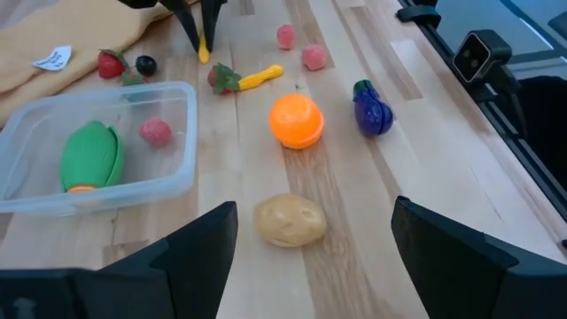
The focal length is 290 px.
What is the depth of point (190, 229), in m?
0.080
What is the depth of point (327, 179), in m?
0.282
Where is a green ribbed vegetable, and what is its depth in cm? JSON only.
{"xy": [91, 167], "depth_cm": 24.5}
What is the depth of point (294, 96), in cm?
28.4
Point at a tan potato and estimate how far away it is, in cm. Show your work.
Location: (290, 221)
Endpoints: (254, 220), (325, 220)
Apparent size = 325 − 254 = 71 px
Physical size ≈ 5.7 cm
Depth = focal length × physical size / apparent size = 290 × 5.7 / 71 = 23.3 cm
